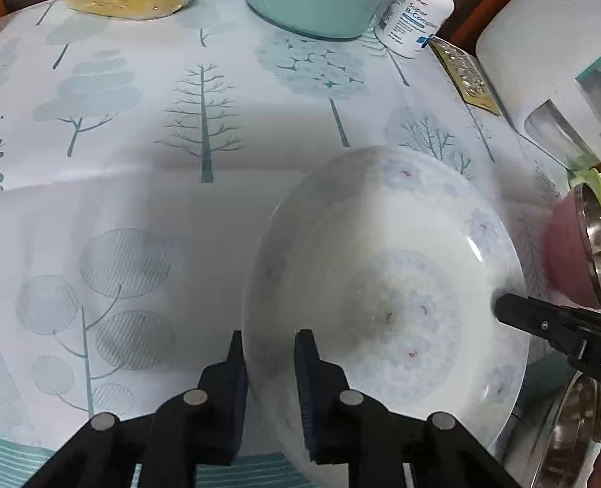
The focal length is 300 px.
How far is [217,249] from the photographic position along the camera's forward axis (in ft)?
0.440

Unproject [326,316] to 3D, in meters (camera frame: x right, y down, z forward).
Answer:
(0.012, 0.033, 0.135)

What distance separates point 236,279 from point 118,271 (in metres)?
0.054

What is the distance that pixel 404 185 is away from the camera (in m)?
0.159

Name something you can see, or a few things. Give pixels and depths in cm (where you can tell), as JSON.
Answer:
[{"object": "white appliance", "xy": [565, 54]}, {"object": "tree-print tablecloth", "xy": [97, 177], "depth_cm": 12.5}, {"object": "white bowl", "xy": [393, 276], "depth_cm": 15.2}]

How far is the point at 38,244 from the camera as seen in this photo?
0.347 ft

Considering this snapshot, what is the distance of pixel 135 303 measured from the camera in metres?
0.115

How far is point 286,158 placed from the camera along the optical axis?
6.31 inches

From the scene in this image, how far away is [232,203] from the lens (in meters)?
0.143

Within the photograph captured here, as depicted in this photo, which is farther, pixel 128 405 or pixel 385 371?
pixel 385 371

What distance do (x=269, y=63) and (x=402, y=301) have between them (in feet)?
0.569

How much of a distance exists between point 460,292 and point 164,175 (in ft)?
0.584

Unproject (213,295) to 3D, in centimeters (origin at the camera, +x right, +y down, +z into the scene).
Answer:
(-3.8, 2.2, 12.7)

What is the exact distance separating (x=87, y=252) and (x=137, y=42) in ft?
0.522

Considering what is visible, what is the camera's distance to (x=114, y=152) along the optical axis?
13.1 cm

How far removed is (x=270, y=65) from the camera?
7.16 inches

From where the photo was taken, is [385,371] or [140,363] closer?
[140,363]
